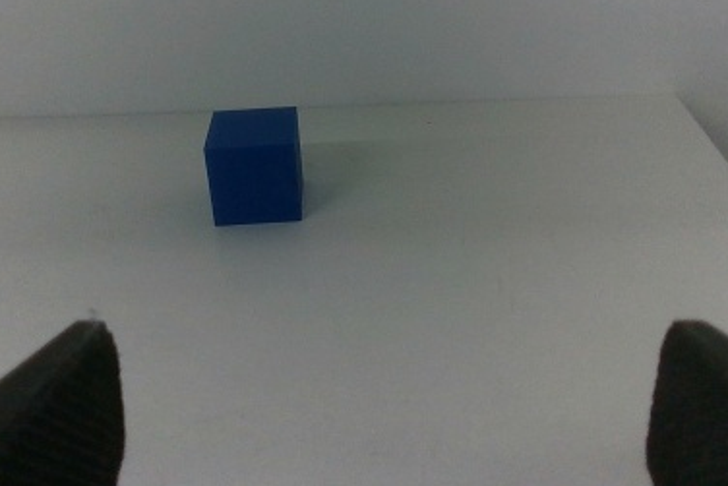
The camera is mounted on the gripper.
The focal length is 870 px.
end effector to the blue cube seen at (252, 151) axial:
35 cm
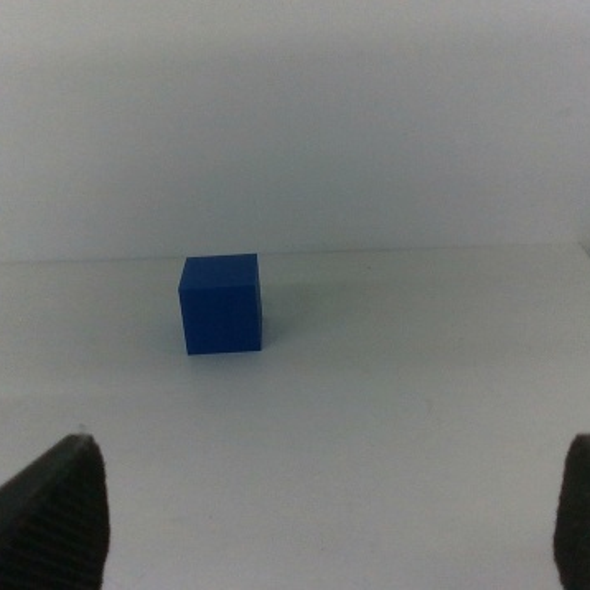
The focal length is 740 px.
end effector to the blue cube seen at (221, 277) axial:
37 cm
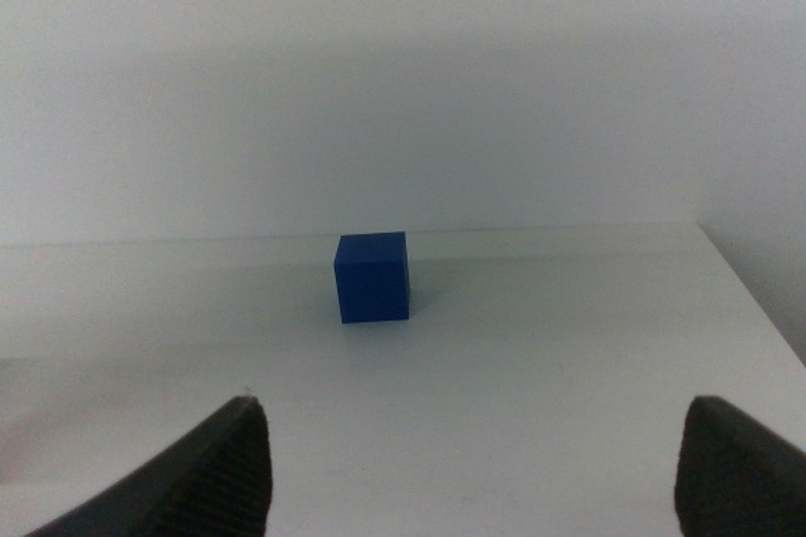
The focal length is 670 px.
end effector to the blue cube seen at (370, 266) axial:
35 cm
